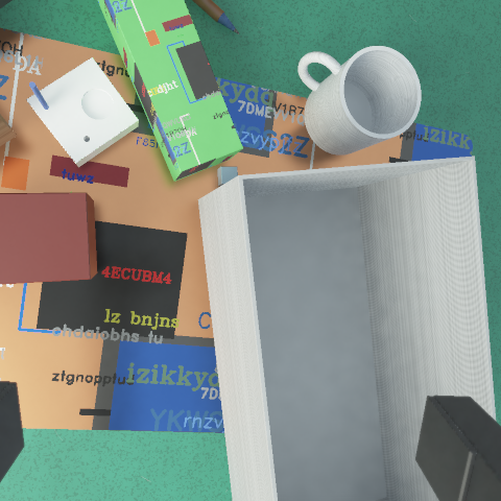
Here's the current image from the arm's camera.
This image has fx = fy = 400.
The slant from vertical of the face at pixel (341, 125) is 0 deg.
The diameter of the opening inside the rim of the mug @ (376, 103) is 0.08 m.
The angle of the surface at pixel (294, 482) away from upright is 90 deg.
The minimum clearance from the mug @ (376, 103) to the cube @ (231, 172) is 0.10 m.
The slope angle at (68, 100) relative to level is 0 deg.
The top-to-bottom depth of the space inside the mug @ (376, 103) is 0.08 m.
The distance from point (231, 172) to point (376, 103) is 0.20 m.
